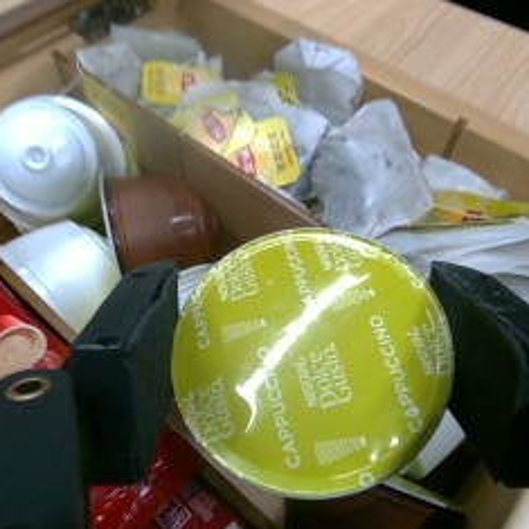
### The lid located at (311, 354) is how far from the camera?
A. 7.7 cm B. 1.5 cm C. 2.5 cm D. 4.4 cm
A

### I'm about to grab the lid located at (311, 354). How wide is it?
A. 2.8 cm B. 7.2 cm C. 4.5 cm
C

